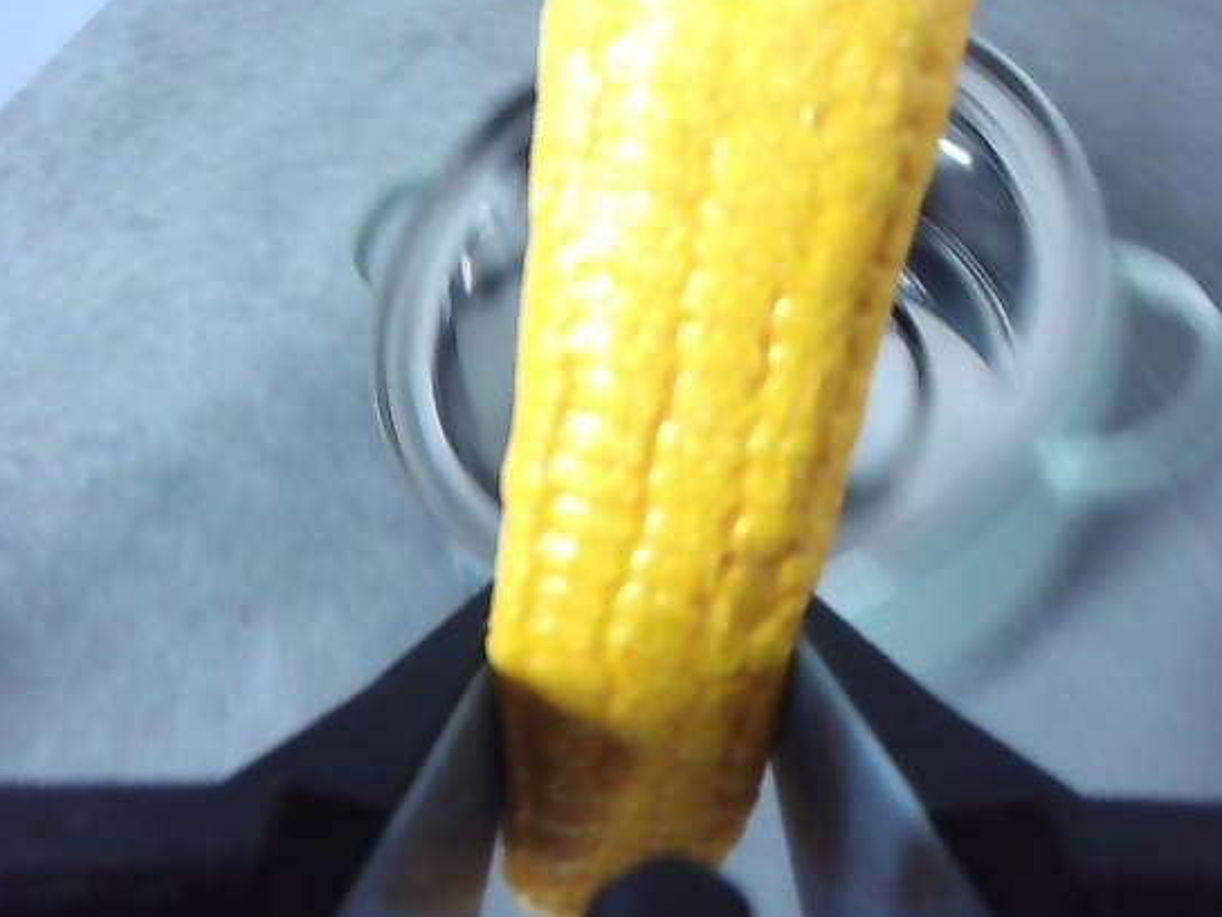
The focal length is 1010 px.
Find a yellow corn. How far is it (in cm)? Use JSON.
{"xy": [755, 30], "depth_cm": 8.2}
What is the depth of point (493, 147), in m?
0.398
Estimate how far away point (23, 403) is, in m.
0.593
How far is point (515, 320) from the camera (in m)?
0.414
